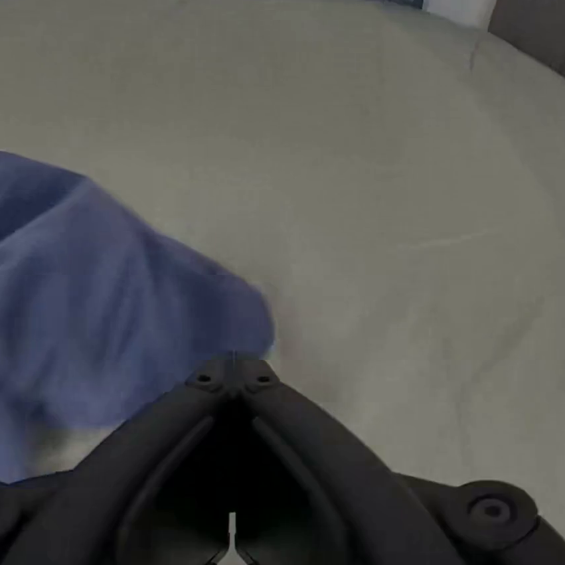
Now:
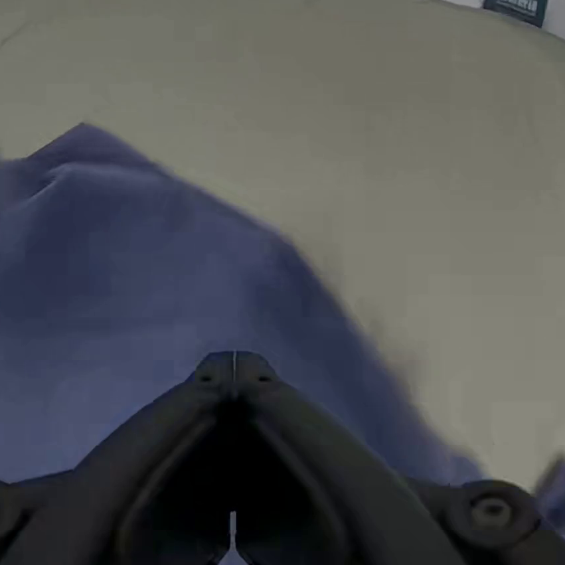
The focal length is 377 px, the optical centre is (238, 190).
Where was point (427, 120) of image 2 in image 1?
[254, 100]
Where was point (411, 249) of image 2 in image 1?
[206, 212]
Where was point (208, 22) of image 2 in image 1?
[70, 35]
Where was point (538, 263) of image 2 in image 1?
[353, 218]
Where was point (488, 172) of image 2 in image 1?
[308, 140]
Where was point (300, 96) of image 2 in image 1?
[132, 91]
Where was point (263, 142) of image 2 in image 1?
[87, 134]
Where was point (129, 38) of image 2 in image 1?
out of view
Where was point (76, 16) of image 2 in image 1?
out of view
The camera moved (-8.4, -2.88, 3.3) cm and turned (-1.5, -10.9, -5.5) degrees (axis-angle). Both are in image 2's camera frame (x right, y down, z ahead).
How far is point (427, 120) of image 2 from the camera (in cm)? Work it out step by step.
In image 1: (254, 100)
Lens distortion: too large to triangulate
Estimated depth ≈ 32.4 cm
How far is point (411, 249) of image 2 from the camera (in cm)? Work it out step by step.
In image 1: (206, 212)
Lens distortion: too large to triangulate
Estimated depth ≈ 22.1 cm
